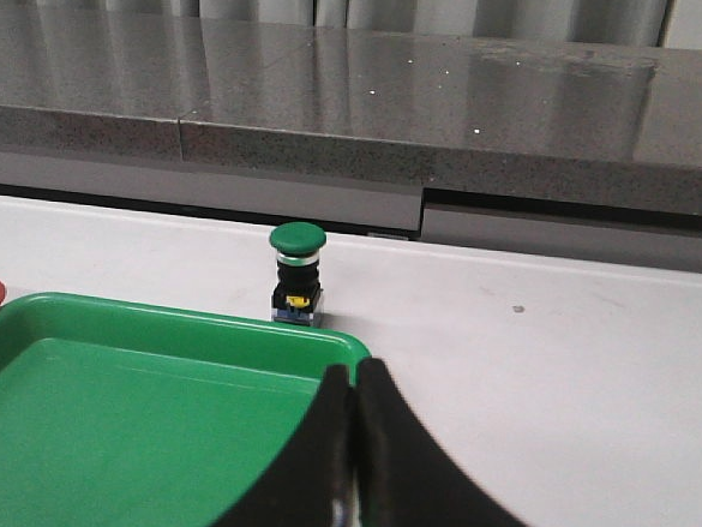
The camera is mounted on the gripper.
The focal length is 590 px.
Tell me the distance from the camera to the spot at (1, 411). I need it in mm.
349mm or so.

What distance is the spot at (102, 246) from the camera at (mm)?
Roughly 527mm.

The spot at (468, 27) vs the spot at (424, 329): is the first one farther from the camera? (Y/N)
Y

